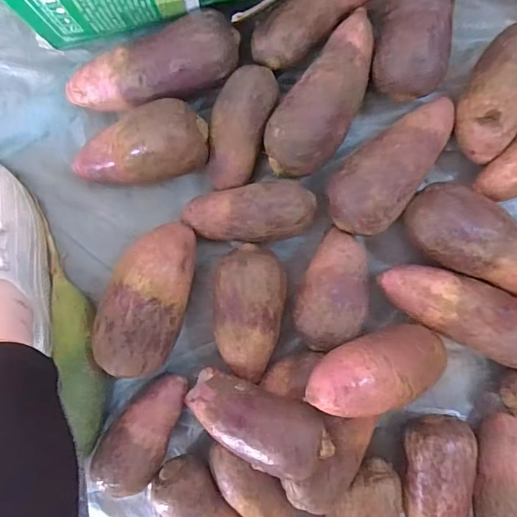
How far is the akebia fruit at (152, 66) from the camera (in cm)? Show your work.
Opposite edges: (73, 104), (237, 31)
True span ≈ 18.2 cm
Apparent span = √((237 − 73)² + (104 − 31)²) = 180 px
Focal length ≈ 430 px
Distance = focal length × true span / apparent span = 430 × 18.2 / 180 = 43.5 cm
